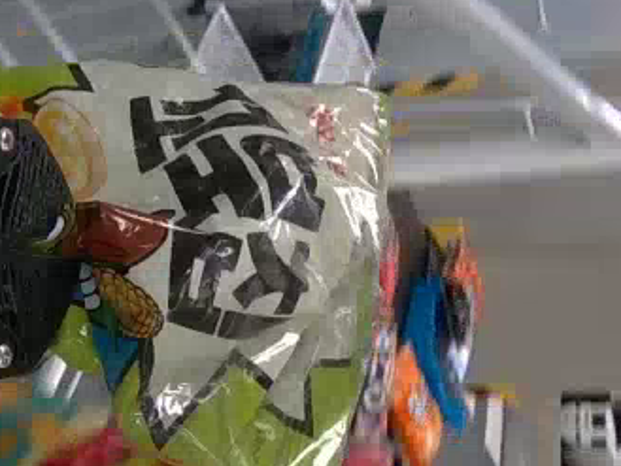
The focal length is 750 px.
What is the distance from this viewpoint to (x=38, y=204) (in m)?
0.146

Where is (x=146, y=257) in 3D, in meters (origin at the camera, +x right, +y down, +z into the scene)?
(-0.034, 0.005, 0.153)

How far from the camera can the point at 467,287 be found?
5.175ft

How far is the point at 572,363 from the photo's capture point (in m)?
2.102

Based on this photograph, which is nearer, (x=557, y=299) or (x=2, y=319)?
(x=2, y=319)

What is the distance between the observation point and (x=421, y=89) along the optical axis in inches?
87.81

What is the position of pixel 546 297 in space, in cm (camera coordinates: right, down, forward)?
(62.7, 17.1, 196.3)

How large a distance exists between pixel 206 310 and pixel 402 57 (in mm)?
2313

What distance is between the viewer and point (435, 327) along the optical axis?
4.999 ft

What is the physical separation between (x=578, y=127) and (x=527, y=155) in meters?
0.032

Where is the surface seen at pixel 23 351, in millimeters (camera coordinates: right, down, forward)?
(-57, 24, 147)

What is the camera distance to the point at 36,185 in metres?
0.146

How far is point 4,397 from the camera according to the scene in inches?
12.17

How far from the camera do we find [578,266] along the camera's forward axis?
187.6 cm

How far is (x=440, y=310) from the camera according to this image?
1552 mm

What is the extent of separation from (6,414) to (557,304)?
1854mm

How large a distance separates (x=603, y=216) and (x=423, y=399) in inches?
27.01

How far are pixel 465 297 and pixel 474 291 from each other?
0.140 ft

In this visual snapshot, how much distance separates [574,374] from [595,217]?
0.579m
